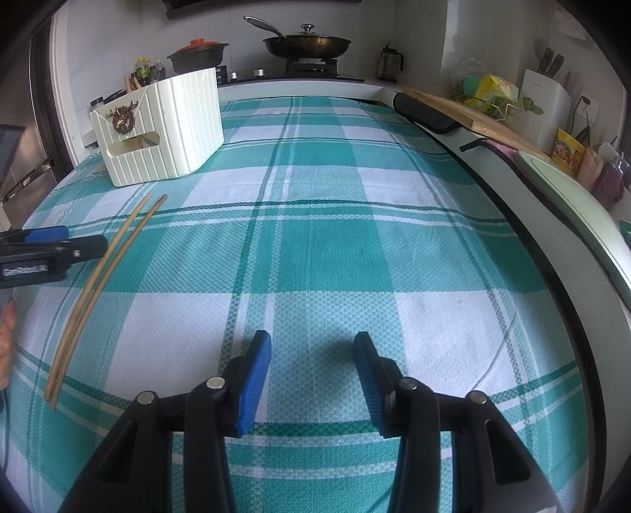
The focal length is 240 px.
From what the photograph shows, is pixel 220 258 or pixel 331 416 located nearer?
pixel 331 416

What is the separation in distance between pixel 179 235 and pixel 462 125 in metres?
0.39

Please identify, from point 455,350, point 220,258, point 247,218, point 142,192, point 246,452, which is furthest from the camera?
point 142,192

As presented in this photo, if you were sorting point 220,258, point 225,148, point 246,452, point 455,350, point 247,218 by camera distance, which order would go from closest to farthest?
1. point 246,452
2. point 455,350
3. point 220,258
4. point 247,218
5. point 225,148

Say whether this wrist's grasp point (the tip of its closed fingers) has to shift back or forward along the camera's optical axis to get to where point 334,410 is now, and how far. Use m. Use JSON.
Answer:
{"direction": "back", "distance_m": 0.026}

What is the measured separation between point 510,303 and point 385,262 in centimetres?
11.0

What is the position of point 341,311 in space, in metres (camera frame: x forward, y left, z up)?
(0.139, -0.017, -0.022)

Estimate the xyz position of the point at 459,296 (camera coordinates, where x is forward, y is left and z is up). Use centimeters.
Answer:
(14.6, -10.3, -1.7)

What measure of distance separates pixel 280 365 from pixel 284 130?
362 millimetres

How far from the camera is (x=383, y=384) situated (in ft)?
0.25

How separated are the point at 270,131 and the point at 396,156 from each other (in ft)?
0.67

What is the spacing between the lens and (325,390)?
110mm

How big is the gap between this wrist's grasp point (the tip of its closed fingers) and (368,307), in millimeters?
38

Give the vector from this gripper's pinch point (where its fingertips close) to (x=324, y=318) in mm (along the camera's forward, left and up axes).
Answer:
(7, -7, 11)

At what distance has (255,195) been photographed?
21.6cm

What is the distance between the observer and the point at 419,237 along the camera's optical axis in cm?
18.3

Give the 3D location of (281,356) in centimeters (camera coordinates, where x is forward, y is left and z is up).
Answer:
(12.2, 1.6, -4.4)

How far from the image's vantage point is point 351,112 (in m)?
0.45

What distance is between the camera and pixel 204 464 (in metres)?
0.04

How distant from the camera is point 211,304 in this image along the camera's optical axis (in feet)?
0.46

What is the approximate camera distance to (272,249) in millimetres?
172

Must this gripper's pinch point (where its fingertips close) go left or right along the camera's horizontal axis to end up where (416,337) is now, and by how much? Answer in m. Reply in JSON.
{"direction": "right", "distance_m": 0.060}

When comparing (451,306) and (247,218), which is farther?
(247,218)

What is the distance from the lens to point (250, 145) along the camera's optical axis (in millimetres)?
305

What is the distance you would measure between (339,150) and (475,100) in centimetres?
59.5

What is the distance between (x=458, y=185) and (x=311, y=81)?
1.733 feet

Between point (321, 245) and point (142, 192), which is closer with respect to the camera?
point (321, 245)
